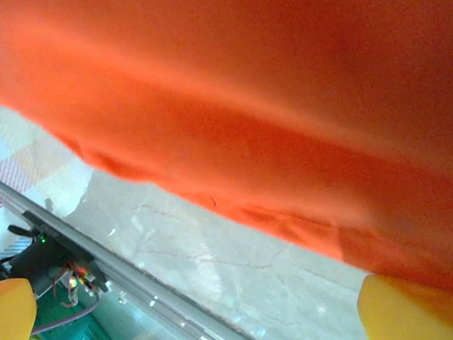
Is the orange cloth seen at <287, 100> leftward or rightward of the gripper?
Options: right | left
right
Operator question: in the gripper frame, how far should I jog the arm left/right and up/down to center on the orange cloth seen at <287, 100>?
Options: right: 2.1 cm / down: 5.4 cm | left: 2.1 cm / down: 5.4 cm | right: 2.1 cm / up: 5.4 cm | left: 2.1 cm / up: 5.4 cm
right: 2.1 cm / up: 5.4 cm
